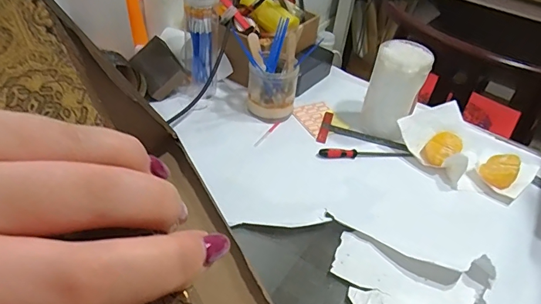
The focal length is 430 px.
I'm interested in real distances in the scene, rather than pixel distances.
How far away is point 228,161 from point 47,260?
535mm

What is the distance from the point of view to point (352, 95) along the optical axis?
2.658ft

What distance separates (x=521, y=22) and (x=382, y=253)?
132.1 centimetres

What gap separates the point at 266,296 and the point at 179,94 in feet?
1.722

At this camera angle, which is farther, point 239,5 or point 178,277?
point 239,5

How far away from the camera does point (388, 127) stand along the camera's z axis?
71.2 centimetres

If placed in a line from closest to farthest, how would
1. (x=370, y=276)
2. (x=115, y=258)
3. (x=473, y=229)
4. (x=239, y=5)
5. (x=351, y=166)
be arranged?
(x=115, y=258), (x=370, y=276), (x=473, y=229), (x=351, y=166), (x=239, y=5)

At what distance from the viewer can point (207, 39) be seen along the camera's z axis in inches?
27.54

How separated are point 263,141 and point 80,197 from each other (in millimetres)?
570

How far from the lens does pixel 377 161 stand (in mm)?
676

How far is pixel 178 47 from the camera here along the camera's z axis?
0.758m

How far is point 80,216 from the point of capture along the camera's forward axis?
0.393ft

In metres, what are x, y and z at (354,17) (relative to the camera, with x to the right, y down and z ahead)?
(0.329, -0.528, 1.700)

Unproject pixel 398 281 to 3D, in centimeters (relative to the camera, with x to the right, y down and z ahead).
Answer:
(15.4, 15.6, 52.0)

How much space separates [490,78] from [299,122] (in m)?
1.540

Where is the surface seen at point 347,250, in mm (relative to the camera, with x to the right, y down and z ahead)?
(97, 125, 550)

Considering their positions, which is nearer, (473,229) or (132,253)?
(132,253)

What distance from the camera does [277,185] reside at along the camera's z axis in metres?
0.618

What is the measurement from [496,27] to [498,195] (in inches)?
45.24

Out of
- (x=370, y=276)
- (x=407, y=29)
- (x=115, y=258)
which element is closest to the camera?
(x=115, y=258)

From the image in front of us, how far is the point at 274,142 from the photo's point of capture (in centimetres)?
68.8

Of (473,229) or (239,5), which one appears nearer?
(473,229)

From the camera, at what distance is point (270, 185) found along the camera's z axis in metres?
0.617
